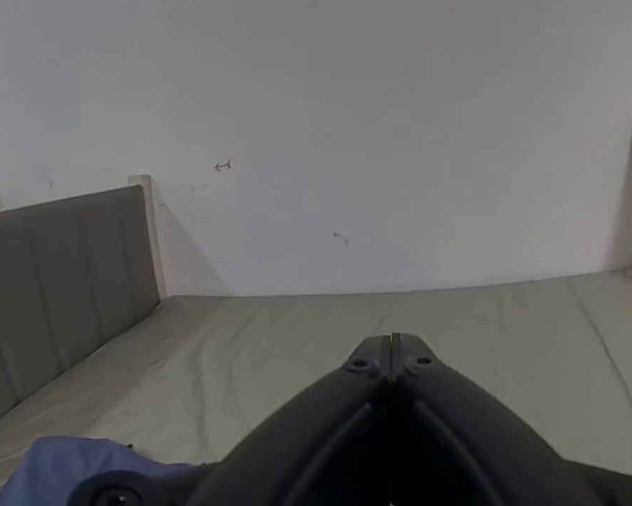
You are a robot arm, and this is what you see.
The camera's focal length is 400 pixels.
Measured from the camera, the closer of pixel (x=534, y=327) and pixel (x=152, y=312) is pixel (x=534, y=327).
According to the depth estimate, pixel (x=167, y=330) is 100.4cm from the camera.
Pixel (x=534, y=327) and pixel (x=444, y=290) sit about 32.9cm from each other.
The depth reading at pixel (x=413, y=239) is 111.2cm.
